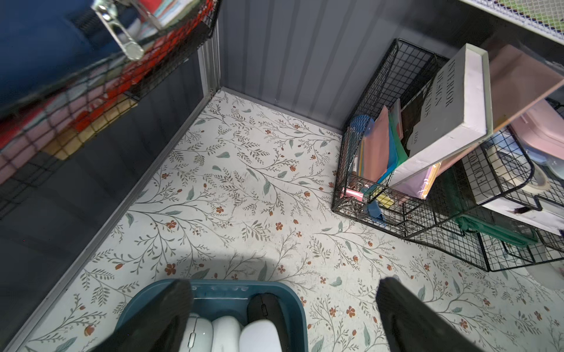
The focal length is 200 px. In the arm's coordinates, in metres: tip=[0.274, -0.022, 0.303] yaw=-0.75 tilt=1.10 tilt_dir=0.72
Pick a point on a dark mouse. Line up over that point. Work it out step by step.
Dark mouse: at (263, 305)
Spot straight below the gripper: (246, 315)
Offset right in the picture: about 0.025 m
Offset up in the picture: about 0.013 m
Picture right, in the arm's axes = (cos(yaw), sin(yaw)) = (cos(-0.75), sin(-0.75)) = (0.732, -0.682)
Picture up, in the arm's axes = (-sin(yaw), cos(yaw)) = (0.682, 0.732)
Move = offset right * picture right + offset up * picture up = 0.025 * (0.732, -0.682) + 0.013 * (0.682, 0.732) = (0.027, -0.008) m
Goal = tip + move = (0.274, -0.022) + (0.027, -0.008) = (0.301, -0.030) m
Distance to move = sqrt(0.027^2 + (-0.008)^2) = 0.028 m
Already lined up (within 0.02 m)? 0.028 >= 0.02, so no
